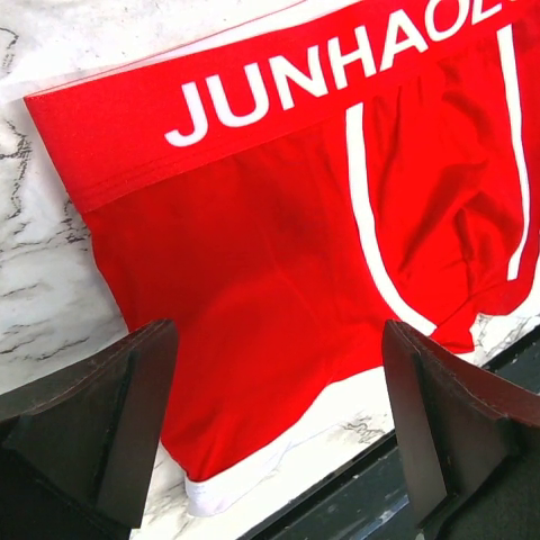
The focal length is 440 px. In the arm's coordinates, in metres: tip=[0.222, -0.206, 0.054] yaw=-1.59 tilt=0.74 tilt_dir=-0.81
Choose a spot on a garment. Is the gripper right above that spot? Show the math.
Garment: at (306, 225)
Where the gripper would land: (232, 294)
Offset right in the image ≈ 0.037 m
Offset up in the image ≈ 0.023 m
Image right, in the arm's axes = (cos(yaw), sin(yaw)) = (cos(-1.59), sin(-1.59)) = (-0.019, -1.000)
Image up, in the arm's axes = (-sin(yaw), cos(yaw)) = (1.000, -0.019)
Move = offset right × image right + offset up × image up = 0.037 × (-0.019, -1.000) + 0.023 × (1.000, -0.019) = (0.022, -0.037) m
Target = tip + move = (0.222, -0.206) + (0.022, -0.037) = (0.244, -0.243) m
Distance to move = √(0.022² + (-0.037)²) = 0.043 m
Lined up (within 0.02 m)? 0.043 ≥ 0.02, so no
